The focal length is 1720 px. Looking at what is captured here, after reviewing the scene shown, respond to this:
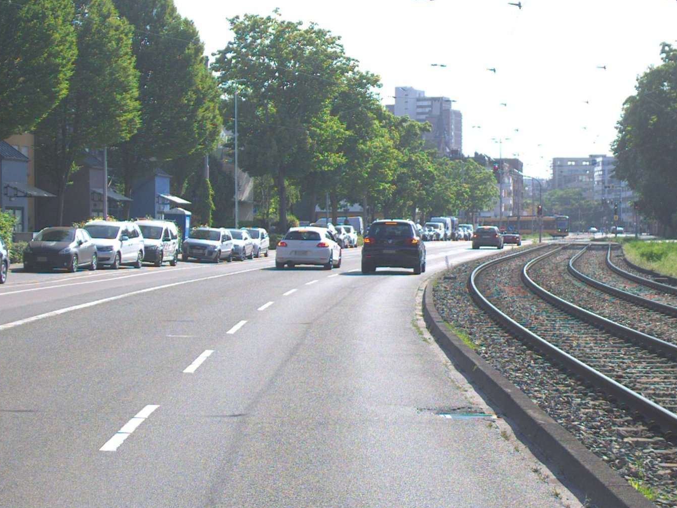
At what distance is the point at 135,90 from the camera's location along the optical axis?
71.5 meters

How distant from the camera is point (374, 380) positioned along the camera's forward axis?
1679 centimetres

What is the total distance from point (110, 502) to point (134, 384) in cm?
655

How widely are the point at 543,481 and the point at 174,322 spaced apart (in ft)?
48.0

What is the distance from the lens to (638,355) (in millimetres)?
20419

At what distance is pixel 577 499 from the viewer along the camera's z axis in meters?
9.85

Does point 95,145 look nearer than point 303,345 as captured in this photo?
No

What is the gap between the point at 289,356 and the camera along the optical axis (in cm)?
1941

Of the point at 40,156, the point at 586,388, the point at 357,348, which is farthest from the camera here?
the point at 40,156

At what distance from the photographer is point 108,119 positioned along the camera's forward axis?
7151cm

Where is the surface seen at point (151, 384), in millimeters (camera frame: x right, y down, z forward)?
(-1727, 1196, 15894)

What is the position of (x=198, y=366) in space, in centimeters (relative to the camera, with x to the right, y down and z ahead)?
(-145, 116, 1782)

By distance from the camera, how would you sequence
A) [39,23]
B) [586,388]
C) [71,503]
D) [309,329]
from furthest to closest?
[39,23] > [309,329] > [586,388] > [71,503]

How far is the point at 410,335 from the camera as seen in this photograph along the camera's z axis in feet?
76.2

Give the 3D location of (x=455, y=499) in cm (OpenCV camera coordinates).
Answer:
(65, 136, 960)

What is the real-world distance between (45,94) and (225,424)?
164 feet

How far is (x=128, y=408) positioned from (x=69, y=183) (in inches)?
2561

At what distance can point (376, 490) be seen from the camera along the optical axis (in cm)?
988

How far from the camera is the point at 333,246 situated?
2138 inches

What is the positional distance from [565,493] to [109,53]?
6486 centimetres

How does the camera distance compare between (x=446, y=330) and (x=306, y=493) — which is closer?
(x=306, y=493)

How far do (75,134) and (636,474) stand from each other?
6282 cm

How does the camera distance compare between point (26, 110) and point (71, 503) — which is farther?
point (26, 110)
